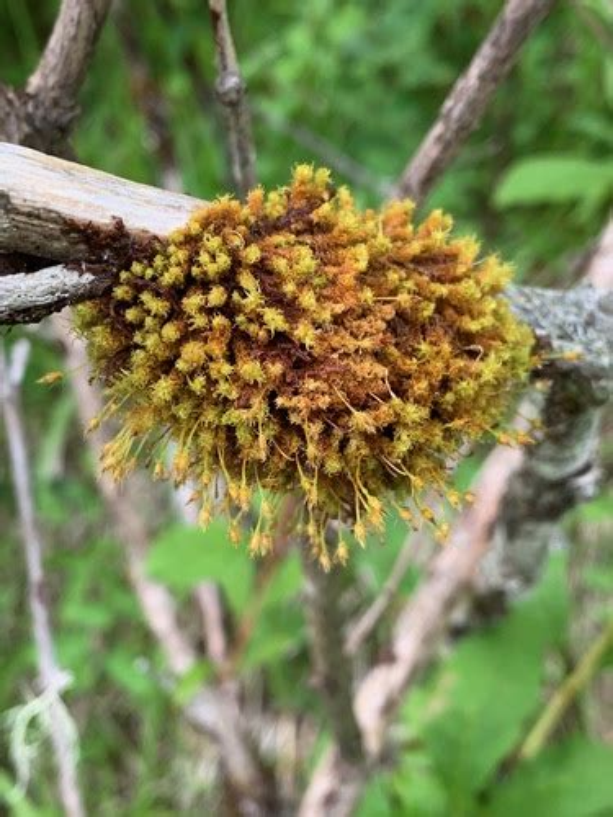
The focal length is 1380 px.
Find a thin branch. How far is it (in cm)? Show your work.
Position in the image: (331, 656)
Edge pixels: (303, 548), (350, 762)
Span in the image = √((350 - 303)² + (762 - 548)²) = 219 px
Physical span ≈ 4.2 cm
Distance = focal length × physical span / span in the image = 1380 × 4.2 / 219 = 26.5 cm
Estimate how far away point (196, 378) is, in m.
0.19
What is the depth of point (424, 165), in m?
0.25
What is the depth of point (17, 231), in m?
0.18
